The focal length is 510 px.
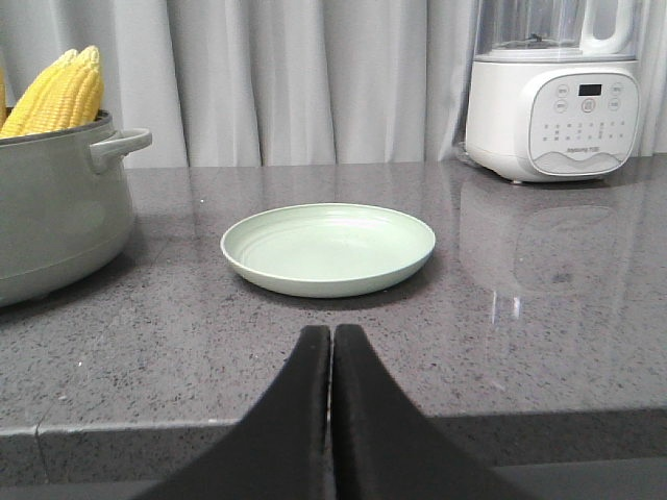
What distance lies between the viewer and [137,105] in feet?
2.740

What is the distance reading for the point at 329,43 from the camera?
0.823 m

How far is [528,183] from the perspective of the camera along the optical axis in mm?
733

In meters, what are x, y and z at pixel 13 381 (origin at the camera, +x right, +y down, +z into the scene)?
(-0.206, 0.092, 0.326)

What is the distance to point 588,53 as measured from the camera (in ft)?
2.234

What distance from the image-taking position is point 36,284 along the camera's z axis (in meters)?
0.396

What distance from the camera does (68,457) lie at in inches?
11.34

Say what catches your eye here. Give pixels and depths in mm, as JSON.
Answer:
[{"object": "corn", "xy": [57, 94], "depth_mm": 464}, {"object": "green plate", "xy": [328, 249], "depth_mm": 502}]

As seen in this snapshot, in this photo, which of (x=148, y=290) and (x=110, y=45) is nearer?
(x=148, y=290)

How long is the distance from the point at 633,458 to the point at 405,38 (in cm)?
67.4

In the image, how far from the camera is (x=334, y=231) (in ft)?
1.770

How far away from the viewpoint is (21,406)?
0.303m

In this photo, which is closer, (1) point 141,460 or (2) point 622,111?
(1) point 141,460

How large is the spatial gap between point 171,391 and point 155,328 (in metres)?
0.080

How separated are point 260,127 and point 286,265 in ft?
1.518

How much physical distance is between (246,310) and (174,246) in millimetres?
173

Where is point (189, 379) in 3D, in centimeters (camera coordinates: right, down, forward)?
(-9.4, 9.1, 32.5)

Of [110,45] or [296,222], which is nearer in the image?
[296,222]
